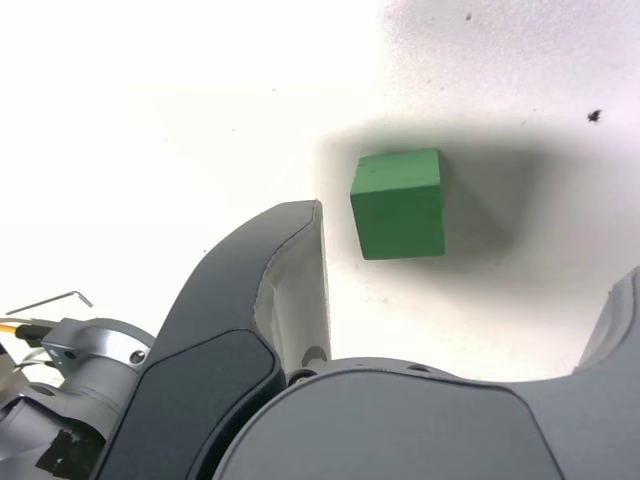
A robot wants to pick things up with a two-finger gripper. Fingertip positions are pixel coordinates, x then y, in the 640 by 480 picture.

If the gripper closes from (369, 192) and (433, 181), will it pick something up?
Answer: No

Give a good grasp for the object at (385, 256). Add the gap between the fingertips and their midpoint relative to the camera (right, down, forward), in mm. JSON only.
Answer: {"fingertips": [[342, 199], [464, 187]], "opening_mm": 63, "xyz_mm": [44, -24, 204]}

